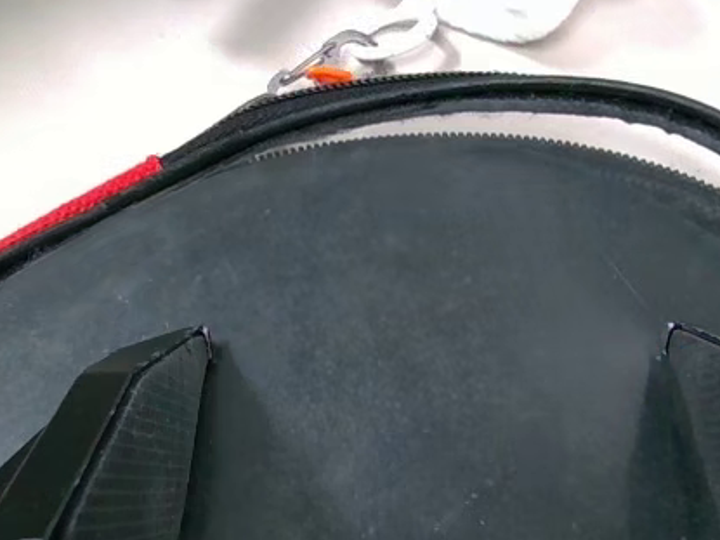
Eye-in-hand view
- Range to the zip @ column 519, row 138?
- The zip @ column 519, row 138 sits about 5 in away.
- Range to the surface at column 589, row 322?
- The surface at column 589, row 322 sits about 4 in away.
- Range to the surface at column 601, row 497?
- The surface at column 601, row 497 sits about 4 in away.
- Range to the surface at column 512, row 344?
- The surface at column 512, row 344 sits about 4 in away.
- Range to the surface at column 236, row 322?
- The surface at column 236, row 322 sits about 4 in away.
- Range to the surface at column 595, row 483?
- The surface at column 595, row 483 sits about 4 in away.
